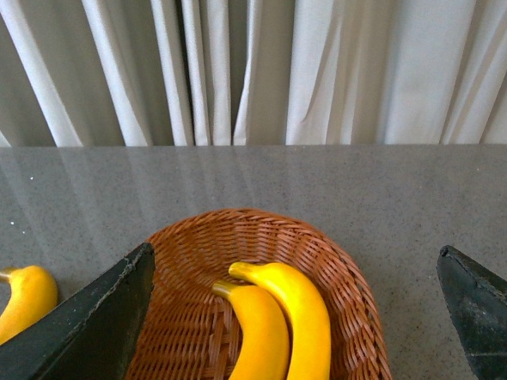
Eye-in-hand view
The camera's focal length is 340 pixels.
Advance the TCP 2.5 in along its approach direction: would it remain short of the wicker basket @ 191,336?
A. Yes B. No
A
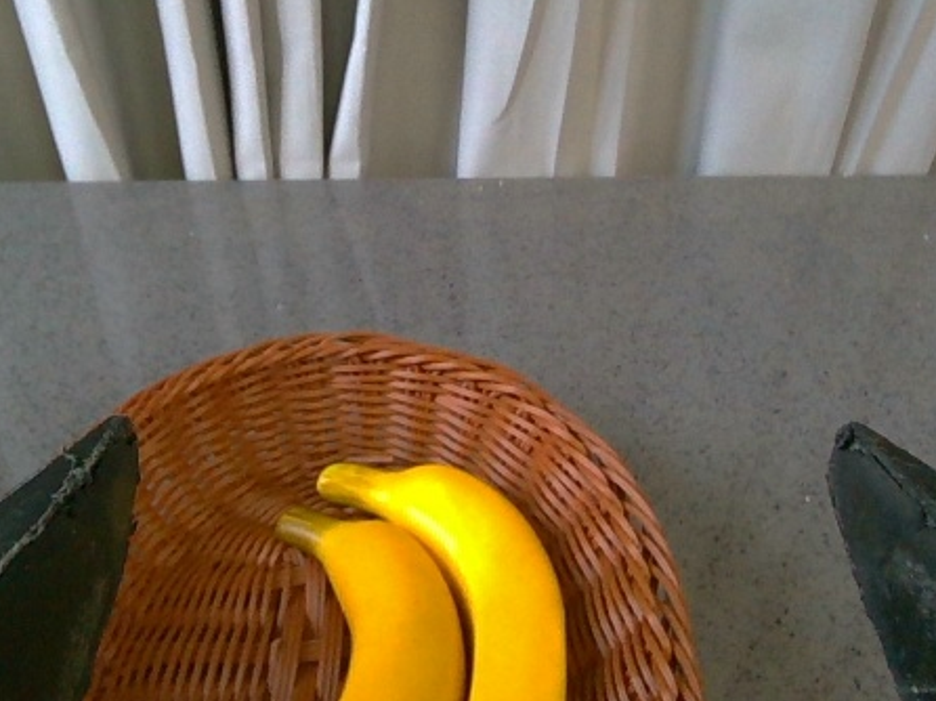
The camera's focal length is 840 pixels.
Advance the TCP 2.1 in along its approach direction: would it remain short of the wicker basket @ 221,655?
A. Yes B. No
A
